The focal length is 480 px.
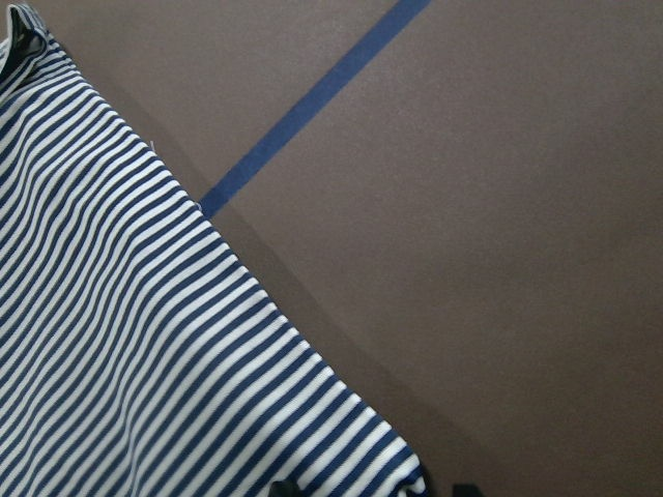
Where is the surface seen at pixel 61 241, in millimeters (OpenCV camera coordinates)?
(-116, -2, 205)

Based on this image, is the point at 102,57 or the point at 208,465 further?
the point at 102,57

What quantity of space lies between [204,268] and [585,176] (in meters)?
0.136

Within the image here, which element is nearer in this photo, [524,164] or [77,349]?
[524,164]

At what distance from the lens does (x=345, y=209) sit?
17.9cm

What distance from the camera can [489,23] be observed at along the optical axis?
0.174 metres

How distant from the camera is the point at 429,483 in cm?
15.4

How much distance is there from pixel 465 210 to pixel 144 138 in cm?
14.6

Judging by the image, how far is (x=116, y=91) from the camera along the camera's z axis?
228 millimetres

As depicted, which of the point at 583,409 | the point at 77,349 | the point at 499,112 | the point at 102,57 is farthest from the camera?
the point at 102,57

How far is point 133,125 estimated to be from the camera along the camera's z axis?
0.221 metres

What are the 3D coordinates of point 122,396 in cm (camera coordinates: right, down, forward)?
(-7.9, 5.6, 18.0)

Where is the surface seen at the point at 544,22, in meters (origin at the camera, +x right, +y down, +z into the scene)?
(0.074, -0.079, 0.168)

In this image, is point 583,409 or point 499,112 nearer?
point 583,409

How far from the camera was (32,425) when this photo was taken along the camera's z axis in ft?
0.647

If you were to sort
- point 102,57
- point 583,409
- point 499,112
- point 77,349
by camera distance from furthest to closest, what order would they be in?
point 102,57, point 77,349, point 499,112, point 583,409

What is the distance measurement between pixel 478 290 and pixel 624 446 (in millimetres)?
60

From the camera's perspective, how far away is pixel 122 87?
0.227m

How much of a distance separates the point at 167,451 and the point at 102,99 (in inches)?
6.13

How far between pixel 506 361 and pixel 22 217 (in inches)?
8.25

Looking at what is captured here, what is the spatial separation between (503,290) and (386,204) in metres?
0.050

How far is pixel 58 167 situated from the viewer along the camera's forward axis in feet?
0.682

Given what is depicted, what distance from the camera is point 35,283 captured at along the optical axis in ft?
0.683
